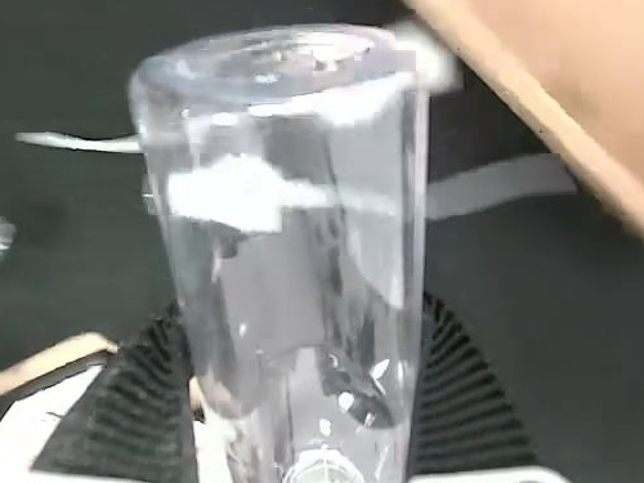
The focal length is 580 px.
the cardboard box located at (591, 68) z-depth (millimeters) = 203
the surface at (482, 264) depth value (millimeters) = 236
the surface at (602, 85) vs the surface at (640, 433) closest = surface at (602, 85)
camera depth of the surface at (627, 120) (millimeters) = 208
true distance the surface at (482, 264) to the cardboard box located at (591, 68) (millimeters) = 83
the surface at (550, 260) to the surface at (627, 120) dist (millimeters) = 60
